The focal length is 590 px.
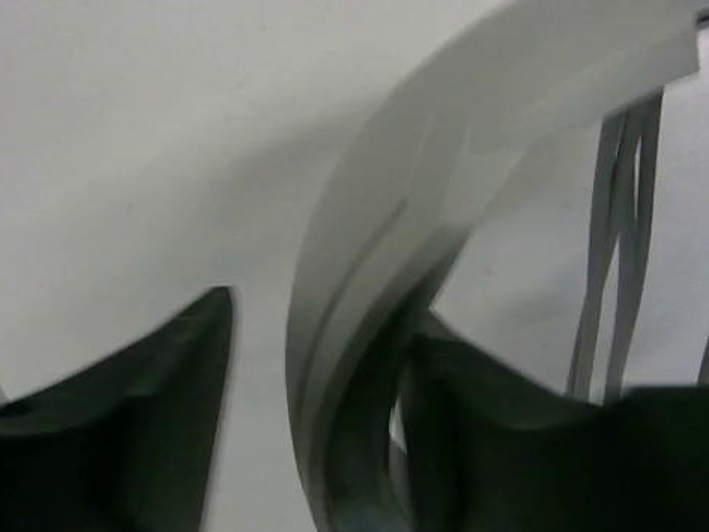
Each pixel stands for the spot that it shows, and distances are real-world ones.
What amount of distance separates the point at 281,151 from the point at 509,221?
0.486ft

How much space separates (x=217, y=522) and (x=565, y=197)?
1.133ft

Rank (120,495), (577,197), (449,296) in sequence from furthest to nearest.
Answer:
(449,296) → (577,197) → (120,495)

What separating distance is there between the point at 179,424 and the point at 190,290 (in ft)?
1.023

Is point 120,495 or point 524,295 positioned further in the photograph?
point 524,295

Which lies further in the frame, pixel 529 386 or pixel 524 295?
pixel 524 295

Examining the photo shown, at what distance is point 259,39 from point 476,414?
0.329 meters

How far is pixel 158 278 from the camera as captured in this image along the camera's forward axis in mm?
404

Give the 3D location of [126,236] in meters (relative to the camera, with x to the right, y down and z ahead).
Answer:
(-0.157, -0.020, 0.399)

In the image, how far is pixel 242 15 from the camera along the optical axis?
1.143 ft

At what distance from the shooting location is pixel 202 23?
353 millimetres

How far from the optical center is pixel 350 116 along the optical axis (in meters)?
0.356

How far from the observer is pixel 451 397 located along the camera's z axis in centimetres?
8.1

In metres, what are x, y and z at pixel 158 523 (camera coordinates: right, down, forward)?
(-0.030, 0.040, 0.091)

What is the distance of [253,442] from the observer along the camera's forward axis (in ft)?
1.406

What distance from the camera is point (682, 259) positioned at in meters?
0.352

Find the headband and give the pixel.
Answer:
(359, 244)

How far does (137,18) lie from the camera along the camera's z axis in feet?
1.172
